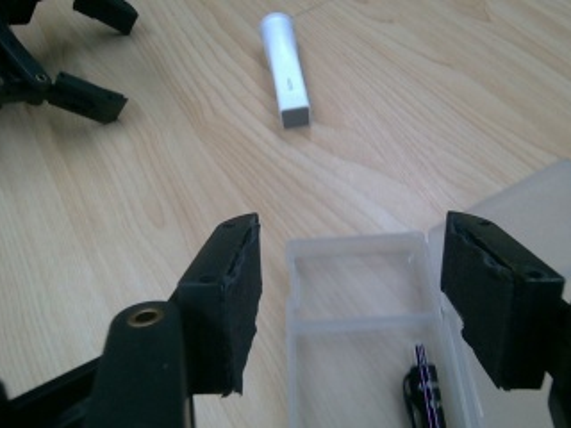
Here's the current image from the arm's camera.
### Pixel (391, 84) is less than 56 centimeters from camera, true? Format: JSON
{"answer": true}

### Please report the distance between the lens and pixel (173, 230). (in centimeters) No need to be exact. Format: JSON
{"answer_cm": 23}

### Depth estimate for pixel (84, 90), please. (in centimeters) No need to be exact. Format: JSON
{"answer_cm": 25}

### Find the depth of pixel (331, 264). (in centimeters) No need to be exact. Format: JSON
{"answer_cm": 21}

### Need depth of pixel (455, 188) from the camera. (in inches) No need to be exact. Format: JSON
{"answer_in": 9}

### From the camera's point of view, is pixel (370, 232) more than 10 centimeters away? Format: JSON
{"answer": true}

